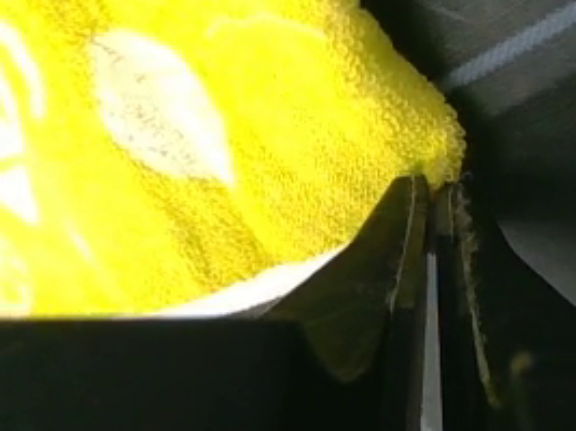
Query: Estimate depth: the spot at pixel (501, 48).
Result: about 12.7 centimeters
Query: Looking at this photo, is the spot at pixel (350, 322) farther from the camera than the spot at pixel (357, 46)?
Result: no
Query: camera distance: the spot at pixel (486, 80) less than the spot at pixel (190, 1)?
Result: yes
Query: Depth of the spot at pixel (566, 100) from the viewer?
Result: about 12.5 centimeters
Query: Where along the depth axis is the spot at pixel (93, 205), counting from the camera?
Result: about 20.4 centimeters
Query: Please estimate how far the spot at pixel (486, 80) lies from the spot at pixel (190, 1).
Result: about 5.6 centimeters
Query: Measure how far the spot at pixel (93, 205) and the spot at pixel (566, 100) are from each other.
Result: about 11.8 centimeters
